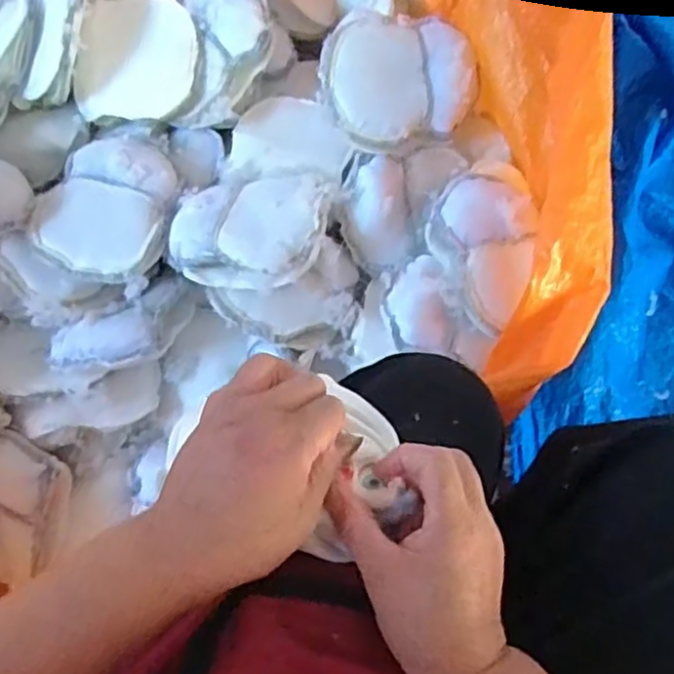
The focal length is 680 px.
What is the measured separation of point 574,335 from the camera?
609 mm

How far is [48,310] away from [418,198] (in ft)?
1.35

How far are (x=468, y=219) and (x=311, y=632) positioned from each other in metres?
0.46

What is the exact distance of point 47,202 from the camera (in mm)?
737

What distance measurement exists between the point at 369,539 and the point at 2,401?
51.2 centimetres

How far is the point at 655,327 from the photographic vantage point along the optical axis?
856 millimetres

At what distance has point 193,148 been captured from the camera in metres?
0.79

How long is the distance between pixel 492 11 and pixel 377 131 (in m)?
0.17

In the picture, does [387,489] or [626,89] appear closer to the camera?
[387,489]

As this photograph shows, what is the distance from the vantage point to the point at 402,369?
493 millimetres

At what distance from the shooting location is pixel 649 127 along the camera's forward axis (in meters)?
0.92

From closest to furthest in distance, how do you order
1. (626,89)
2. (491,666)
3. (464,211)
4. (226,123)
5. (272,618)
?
(491,666), (272,618), (464,211), (226,123), (626,89)

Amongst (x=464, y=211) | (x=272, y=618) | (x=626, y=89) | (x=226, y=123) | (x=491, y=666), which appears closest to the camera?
(x=491, y=666)

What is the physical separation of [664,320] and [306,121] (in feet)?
1.68

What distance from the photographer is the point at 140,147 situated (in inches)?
29.72

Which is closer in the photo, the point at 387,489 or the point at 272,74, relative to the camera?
the point at 387,489

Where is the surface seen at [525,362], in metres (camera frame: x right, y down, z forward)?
(0.177, 0.024, 0.638)

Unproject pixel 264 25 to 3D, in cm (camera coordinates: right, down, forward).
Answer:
(-8.2, -35.4, 78.0)

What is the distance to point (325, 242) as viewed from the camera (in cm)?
69.8

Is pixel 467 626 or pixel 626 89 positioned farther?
pixel 626 89

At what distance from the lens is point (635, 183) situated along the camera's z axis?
2.847 feet

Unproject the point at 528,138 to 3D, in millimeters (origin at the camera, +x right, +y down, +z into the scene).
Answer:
(207, -214, 734)

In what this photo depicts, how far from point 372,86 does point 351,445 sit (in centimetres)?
47.2
